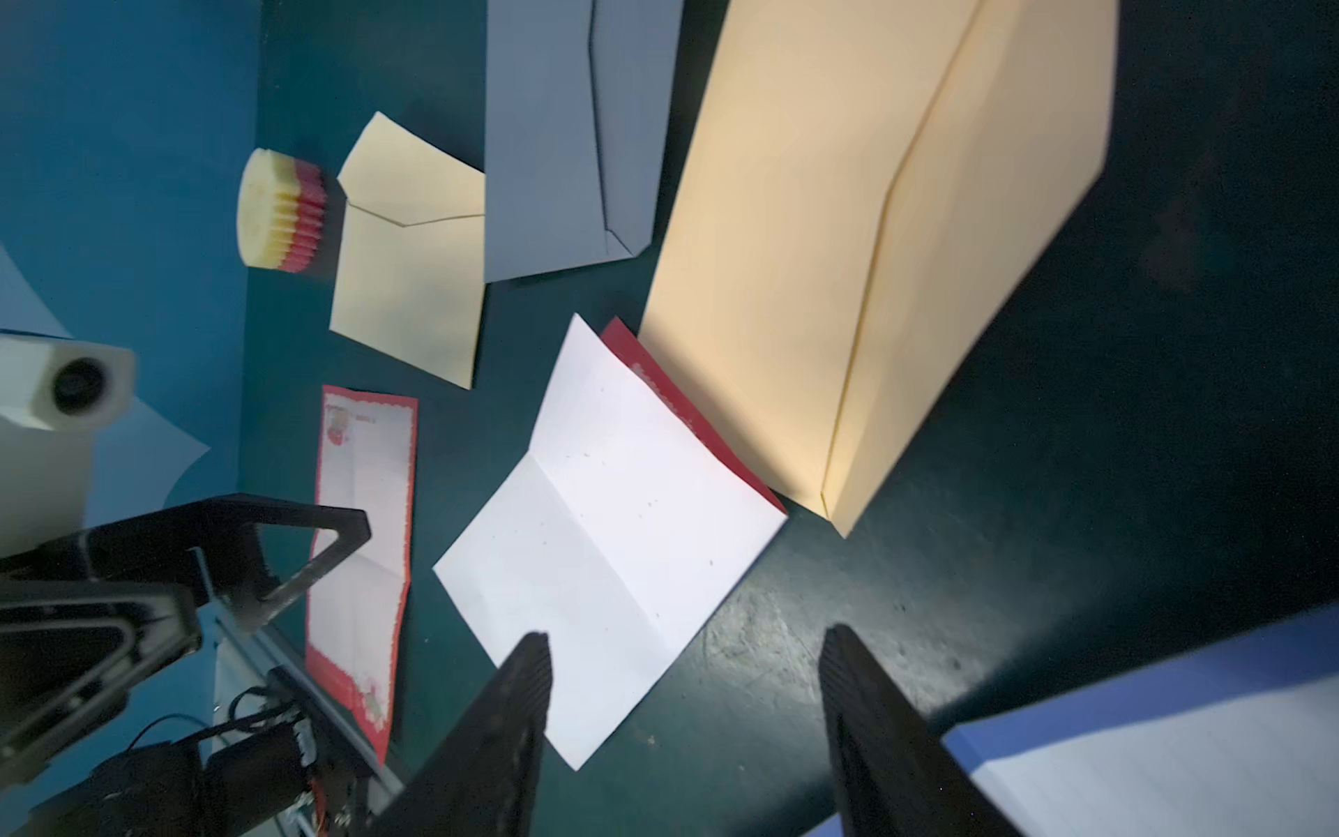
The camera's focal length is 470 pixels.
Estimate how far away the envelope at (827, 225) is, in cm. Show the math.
Physical span ≈ 13.5 cm
Edges: (681, 185), (1019, 278)
Span in pixels = √((1019 − 681)² + (278 − 185)²) = 351 px
Depth = focal length × physical span / span in pixels = 470 × 13.5 / 351 = 18.1 cm
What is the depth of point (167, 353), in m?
0.528
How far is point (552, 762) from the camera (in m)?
0.259
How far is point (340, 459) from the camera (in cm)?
41.1
